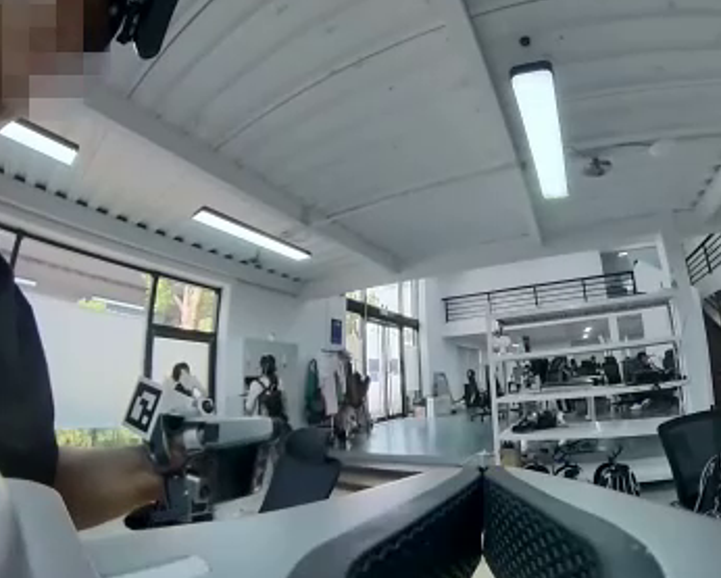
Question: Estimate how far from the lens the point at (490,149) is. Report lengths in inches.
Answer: About 84.3 inches.

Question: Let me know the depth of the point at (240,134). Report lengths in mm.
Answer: About 2260 millimetres.

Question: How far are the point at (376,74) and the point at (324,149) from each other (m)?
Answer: About 0.793 metres.

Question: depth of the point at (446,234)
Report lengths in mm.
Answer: About 3585 millimetres.

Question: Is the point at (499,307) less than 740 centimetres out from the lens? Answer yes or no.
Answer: Yes.

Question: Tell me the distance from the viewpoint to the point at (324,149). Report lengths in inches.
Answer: About 93.9 inches.

